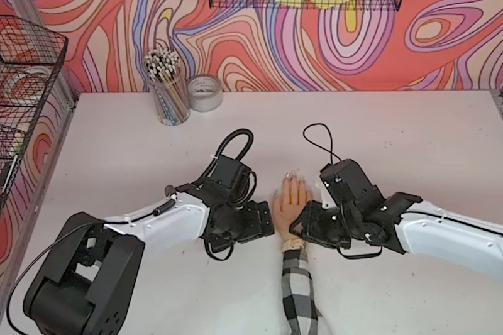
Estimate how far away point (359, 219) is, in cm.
68.9
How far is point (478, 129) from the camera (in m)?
1.160
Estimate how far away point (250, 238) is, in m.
0.844
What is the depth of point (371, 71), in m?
1.222
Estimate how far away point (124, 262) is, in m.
0.481
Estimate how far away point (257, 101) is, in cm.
123.9
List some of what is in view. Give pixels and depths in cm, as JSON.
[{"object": "cup of pencils", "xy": [170, 92], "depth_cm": 108.5}]
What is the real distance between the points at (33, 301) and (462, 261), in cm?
49.2
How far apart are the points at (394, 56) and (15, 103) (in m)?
0.877
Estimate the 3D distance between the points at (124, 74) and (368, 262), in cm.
77.3
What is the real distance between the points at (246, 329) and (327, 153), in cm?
35.7
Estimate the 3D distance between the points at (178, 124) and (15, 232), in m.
0.436
